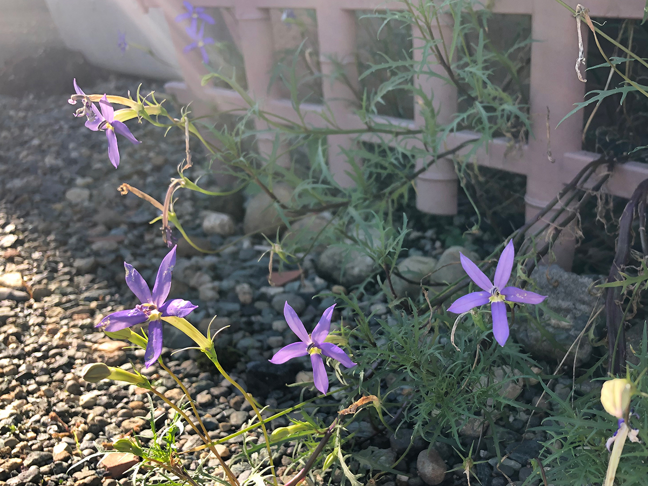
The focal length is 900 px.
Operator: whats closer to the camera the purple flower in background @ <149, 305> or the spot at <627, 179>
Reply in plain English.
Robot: the purple flower in background @ <149, 305>
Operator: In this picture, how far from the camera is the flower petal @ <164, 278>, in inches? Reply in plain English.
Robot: I'd say 12.8in.
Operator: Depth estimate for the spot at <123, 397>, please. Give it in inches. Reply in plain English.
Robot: 17.7in or so.
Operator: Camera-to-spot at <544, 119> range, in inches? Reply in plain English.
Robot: 19.2in from the camera.
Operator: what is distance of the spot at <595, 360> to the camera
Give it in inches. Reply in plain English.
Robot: The camera is 17.3in from the spot at <595, 360>.
